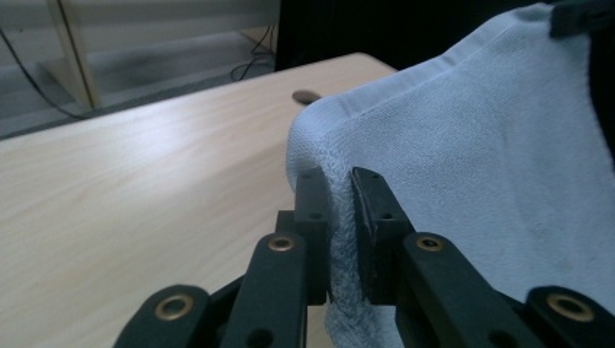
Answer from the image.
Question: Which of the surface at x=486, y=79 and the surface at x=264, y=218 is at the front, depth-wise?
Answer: surface at x=486, y=79

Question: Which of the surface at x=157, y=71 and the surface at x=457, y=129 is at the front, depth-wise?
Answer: surface at x=457, y=129

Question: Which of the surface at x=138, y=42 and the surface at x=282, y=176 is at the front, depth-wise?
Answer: surface at x=282, y=176

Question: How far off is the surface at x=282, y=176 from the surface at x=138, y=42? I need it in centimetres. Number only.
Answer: 134.2

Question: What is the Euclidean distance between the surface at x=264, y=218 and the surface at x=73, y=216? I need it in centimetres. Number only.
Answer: 16.6

